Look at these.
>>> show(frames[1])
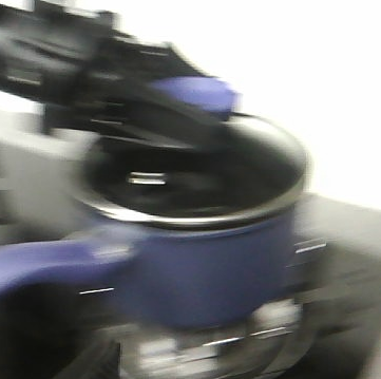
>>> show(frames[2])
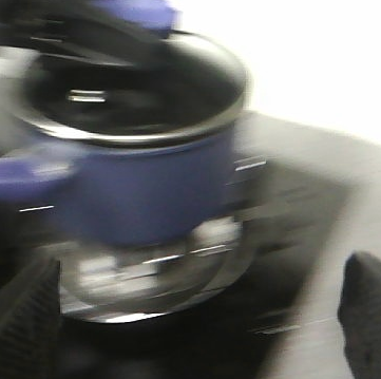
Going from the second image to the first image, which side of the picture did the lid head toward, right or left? right
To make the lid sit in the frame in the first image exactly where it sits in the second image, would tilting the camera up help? no
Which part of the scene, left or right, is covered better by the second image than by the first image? right
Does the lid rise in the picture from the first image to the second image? yes
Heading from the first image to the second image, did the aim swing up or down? down
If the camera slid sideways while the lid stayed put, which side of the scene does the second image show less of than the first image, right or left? left
